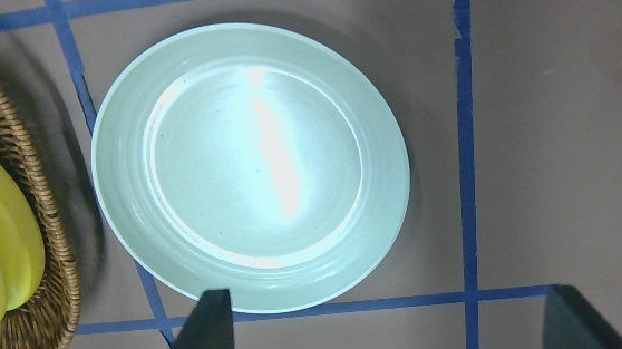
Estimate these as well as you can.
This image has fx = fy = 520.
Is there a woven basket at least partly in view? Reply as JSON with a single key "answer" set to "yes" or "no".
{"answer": "yes"}
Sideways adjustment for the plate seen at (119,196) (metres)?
0.164 m to the left or so.
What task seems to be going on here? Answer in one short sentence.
The gripper may be about to move something between the basket and the plate, though it isn't holding anything that can be seen.
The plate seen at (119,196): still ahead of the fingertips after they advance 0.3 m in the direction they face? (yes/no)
no
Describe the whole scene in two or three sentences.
An empty, pale green round plate sits on a grey-brown surface marked with a grid of blue lines. At the left edge, part of a woven basket holding something yellow is visible. Two dark gripper fingers show at the bottom of the view.
